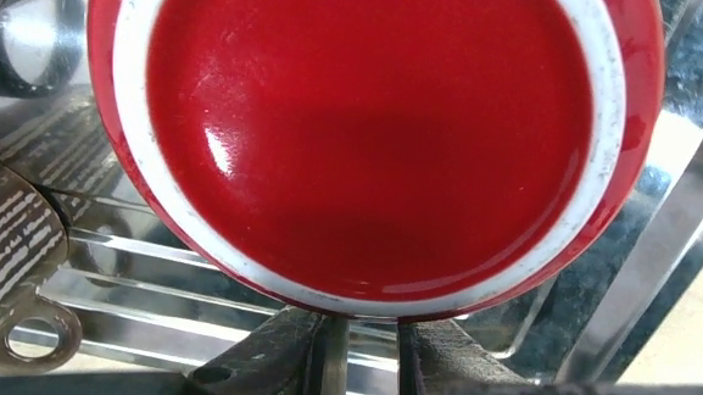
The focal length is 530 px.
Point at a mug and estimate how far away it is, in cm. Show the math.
Position in the image: (377, 65)
Opposite edges: (98, 104), (659, 104)
Size in pixels = 659 - 98 = 561 px
Physical size ≈ 8.7 cm
Distance = focal length × physical size / size in pixels = 530 × 8.7 / 561 = 8.2 cm
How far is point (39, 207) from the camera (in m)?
0.195
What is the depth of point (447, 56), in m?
0.079
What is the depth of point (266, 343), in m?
0.087
